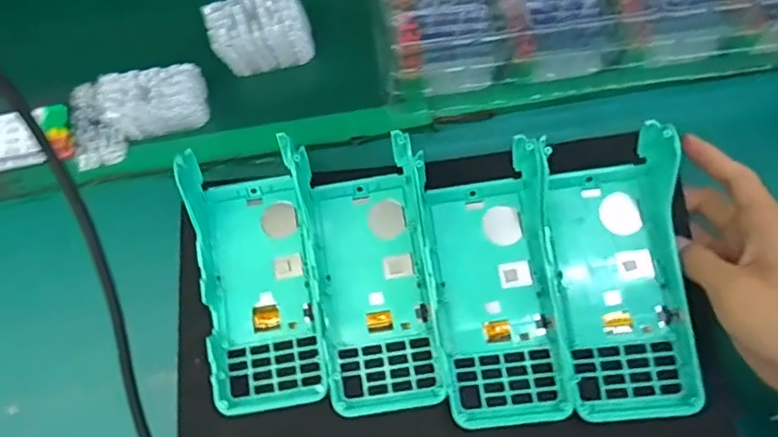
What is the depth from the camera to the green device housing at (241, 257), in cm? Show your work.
Edges: (189, 149), (234, 416)
Actual size parallel to the image plane ≈ 18.5 cm
Size in pixels = √((234 - 189)² + (416 - 149)²) = 271 px
Focal length ≈ 560 px
Depth = focal length × actual size / size in pixels = 560 × 18.5 / 271 = 38.2 cm
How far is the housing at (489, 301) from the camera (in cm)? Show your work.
Edges: (517, 136), (556, 422)
Actual size parallel to the image plane ≈ 19.0 cm
Size in pixels = √((556 - 517)² + (422 - 136)²) = 289 px
Depth = focal length × actual size / size in pixels = 560 × 19.0 / 289 = 36.8 cm
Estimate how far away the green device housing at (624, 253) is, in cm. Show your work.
Edges: (645, 123), (674, 417)
Actual size parallel to the image plane ≈ 18.2 cm
Size in pixels = √((674 - 645)² + (417 - 123)²) = 295 px
Depth = focal length × actual size / size in pixels = 560 × 18.2 / 295 = 34.5 cm
